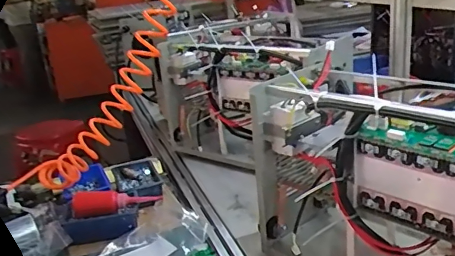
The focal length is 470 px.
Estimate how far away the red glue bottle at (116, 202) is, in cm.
92.7
